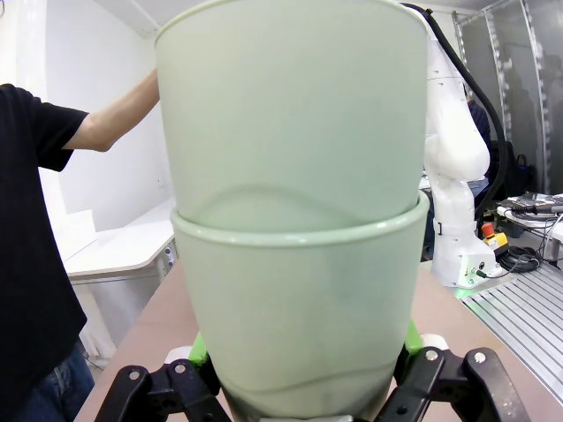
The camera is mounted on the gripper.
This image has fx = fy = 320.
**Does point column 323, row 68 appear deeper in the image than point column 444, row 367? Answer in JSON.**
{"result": false}

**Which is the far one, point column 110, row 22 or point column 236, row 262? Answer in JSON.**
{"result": "point column 110, row 22"}

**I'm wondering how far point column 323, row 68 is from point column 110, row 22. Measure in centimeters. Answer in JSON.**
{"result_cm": 323.5}

